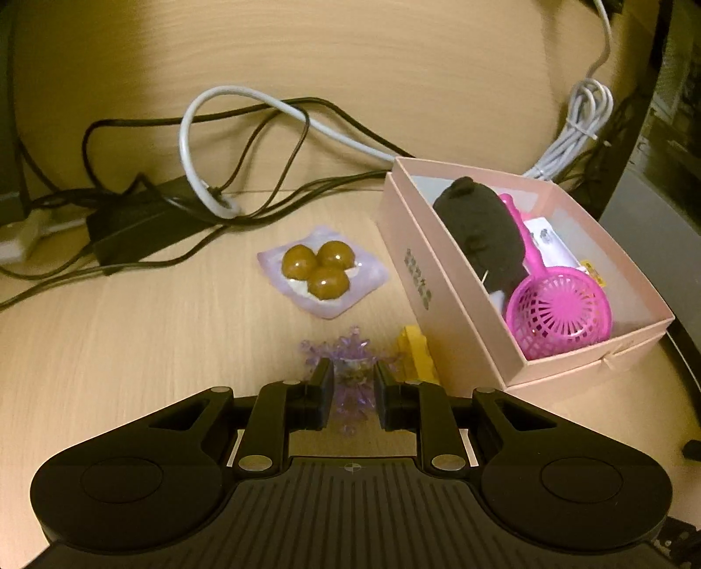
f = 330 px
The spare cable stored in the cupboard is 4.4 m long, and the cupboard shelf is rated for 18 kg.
Operator: Depth estimate for the yellow block at pixel (414, 350), please. Report lengths in mm. Leave out the unit.
Robot: 189
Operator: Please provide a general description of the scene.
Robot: A black gripper extends over a light wooden surface on which a pale pink box holds several items, including a bright pink scoop and a dark, rounded object. Three shiny brownish balls on a pale purple base, a spiky translucent purple object and a yellow object lie near the box. Black and white cables run along the back of the surface.
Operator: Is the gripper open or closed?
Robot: It is partly open.
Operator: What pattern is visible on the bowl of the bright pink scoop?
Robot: The bowl is perforated with a pattern of slots and holes.
Operator: At what distance from the camera does the pink scoop at pixel (559, 309) appear? Report lengths in mm. Leave out the unit.
Robot: 183
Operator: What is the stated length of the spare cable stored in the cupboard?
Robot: 4.4 m
Operator: Judge whether the pink box at pixel (443, 315) lies more than 90 mm away from the camera. Reply YES or NO.
Robot: YES
